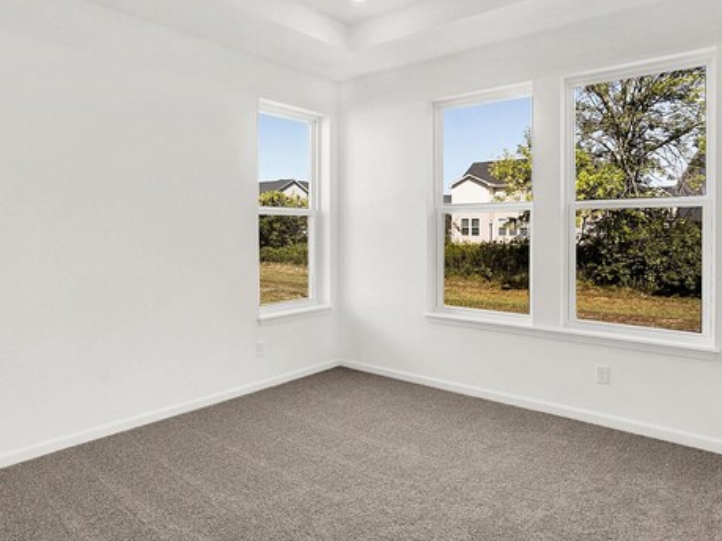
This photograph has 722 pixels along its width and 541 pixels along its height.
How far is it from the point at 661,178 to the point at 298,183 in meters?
2.63

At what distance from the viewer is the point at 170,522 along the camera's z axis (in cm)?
240

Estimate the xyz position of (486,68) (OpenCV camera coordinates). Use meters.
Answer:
(0.89, -1.44, 4.09)

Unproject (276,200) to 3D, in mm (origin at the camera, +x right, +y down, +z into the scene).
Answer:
(-687, -564, 4534)

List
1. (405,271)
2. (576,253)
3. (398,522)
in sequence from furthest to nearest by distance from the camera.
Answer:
(405,271)
(576,253)
(398,522)

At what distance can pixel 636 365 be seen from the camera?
11.9 ft

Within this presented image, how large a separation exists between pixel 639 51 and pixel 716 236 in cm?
116

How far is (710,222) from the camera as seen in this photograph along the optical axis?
3381 millimetres

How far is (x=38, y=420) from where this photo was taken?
3032 millimetres

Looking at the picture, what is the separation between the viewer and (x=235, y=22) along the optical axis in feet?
11.4

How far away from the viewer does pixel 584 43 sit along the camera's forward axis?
144 inches

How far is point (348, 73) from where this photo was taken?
4.66 meters

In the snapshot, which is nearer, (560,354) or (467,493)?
(467,493)

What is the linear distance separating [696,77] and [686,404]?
188 cm

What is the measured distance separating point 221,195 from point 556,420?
2681mm

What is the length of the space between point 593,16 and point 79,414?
387 centimetres

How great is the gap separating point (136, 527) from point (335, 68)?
139 inches

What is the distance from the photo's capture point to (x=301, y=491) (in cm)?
274

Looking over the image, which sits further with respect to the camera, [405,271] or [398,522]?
[405,271]

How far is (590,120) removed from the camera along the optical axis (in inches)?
149

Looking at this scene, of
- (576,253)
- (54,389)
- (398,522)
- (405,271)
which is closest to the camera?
(398,522)

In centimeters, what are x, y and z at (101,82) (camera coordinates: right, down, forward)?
(-152, -110, 321)
